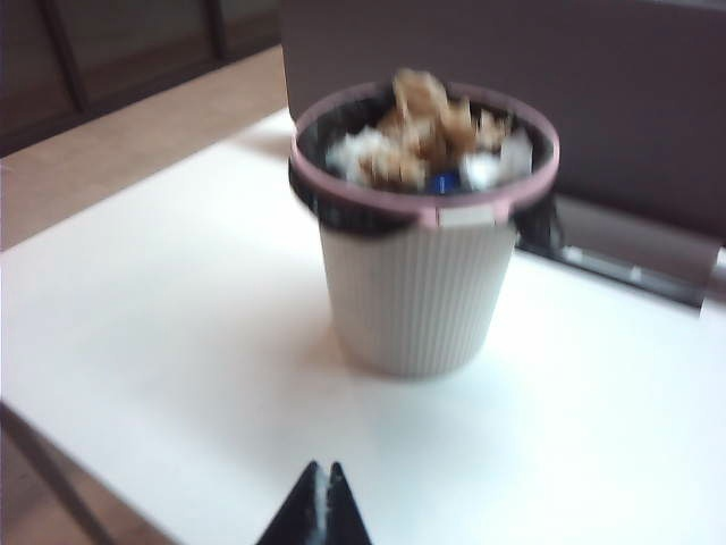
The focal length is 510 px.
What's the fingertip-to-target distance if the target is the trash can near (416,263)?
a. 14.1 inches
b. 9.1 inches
a.
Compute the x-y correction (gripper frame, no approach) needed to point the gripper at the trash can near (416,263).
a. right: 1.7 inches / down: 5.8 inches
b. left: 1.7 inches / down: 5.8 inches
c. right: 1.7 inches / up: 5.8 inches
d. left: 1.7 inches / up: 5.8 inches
a.
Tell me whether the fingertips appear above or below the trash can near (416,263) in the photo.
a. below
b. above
a.
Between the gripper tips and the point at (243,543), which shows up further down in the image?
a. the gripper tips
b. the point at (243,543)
b.
